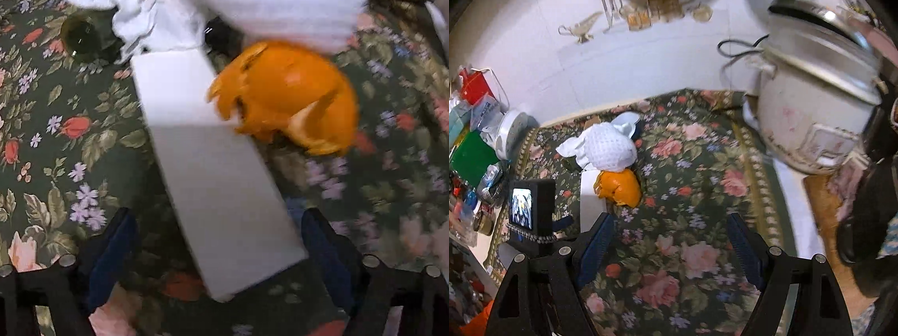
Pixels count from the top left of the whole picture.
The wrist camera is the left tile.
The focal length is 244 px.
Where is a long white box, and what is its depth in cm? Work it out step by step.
Pixel: (214, 170)
Endpoints: (165, 184), (254, 145)
Apparent size = √((254 - 165)² + (184 - 145)²) = 97 px
Real size ≈ 4.9 cm
Distance = focal length · real size / apparent size = 244 · 4.9 / 97 = 12.3 cm
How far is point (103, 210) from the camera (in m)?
0.12
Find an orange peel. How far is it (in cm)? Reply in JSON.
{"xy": [291, 94], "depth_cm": 11.2}
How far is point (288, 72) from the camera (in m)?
0.11
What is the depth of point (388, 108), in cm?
16.3
